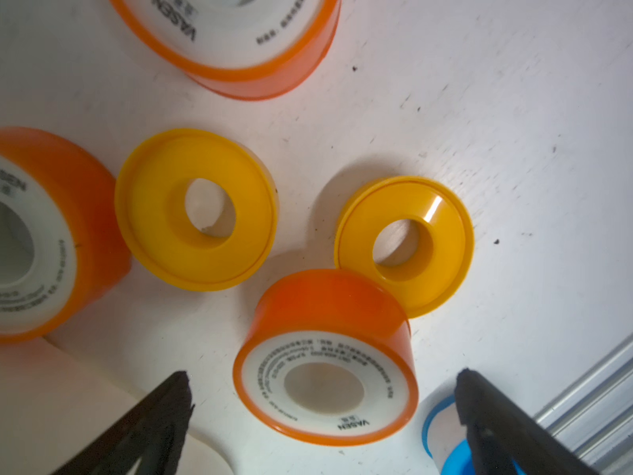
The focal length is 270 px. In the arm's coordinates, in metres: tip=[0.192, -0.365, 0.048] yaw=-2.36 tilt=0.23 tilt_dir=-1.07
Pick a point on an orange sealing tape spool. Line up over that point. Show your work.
Orange sealing tape spool: at (41, 249)
Where the gripper would land: (331, 368)
Gap right in the image ≈ -0.101 m
Gap up in the image ≈ 0.045 m
Image right, in the arm's axes = (cos(yaw), sin(yaw)) = (cos(-2.36), sin(-2.36)) = (-0.710, -0.704)
Image up, in the arm's axes = (-sin(yaw), cos(yaw)) = (0.704, -0.710)
Move = gap right × image right + gap up × image up = -0.101 × (-0.710, -0.704) + 0.045 × (0.704, -0.710) = (0.103, 0.039) m
Target = tip + move = (0.192, -0.365) + (0.103, 0.039) = (0.295, -0.326) m
Distance to move = √(0.103² + 0.039²) = 0.110 m
Lined up before the move (within 0.02 m)? 0.110 ≥ 0.02, so no
